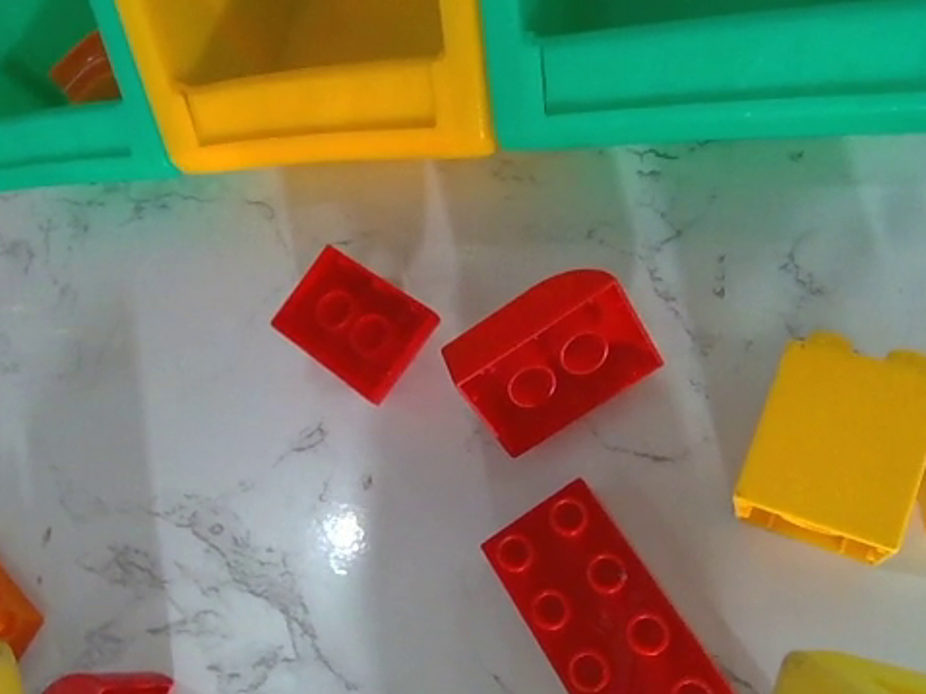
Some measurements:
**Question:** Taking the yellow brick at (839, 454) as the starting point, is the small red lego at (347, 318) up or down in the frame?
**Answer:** up

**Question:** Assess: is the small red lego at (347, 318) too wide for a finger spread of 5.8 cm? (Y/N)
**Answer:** N

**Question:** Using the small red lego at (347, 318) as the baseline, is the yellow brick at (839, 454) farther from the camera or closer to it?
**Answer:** closer

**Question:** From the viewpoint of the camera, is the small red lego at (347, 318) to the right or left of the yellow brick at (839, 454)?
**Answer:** left

